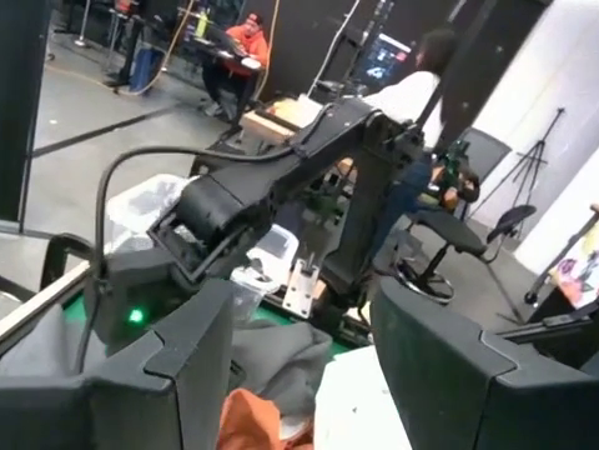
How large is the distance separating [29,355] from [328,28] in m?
3.852

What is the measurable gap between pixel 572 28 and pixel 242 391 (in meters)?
4.474

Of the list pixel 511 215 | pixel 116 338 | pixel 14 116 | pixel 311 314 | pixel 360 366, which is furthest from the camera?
pixel 511 215

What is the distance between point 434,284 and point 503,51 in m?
2.373

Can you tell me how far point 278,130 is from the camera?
186.9 centimetres

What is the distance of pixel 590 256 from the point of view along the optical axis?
2.731 meters

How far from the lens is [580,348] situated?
0.650m

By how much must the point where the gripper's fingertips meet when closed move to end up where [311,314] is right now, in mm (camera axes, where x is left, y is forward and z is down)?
(-19, 627, 142)

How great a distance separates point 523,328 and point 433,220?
196.3 cm

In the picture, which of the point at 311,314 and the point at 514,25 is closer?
the point at 311,314

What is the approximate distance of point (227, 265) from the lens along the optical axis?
35.5cm

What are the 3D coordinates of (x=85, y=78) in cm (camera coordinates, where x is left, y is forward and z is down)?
(220.9, 397.1, -151.3)

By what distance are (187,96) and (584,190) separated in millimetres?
4201

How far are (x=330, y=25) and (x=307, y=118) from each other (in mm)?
1987

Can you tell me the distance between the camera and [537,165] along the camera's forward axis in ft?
13.030

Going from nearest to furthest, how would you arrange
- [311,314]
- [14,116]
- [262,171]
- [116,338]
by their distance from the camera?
[116,338]
[262,171]
[311,314]
[14,116]

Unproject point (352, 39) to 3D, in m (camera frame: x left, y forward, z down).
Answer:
(-0.437, 3.455, -1.560)

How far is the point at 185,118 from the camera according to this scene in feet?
13.833

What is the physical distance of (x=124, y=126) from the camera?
331.1 cm

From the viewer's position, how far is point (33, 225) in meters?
1.816

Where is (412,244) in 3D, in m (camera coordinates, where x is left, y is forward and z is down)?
(-0.849, 3.160, 0.149)

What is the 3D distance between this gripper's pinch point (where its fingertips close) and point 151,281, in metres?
0.247

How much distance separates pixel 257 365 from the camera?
51.3 cm

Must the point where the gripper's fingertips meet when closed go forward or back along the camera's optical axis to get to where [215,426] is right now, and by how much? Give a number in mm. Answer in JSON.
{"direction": "back", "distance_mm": 26}

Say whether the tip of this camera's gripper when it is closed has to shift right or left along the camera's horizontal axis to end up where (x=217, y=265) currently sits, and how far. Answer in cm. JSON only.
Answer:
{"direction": "left", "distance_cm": 7.1}

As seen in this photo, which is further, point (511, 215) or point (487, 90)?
point (487, 90)

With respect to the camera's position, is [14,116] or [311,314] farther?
[14,116]
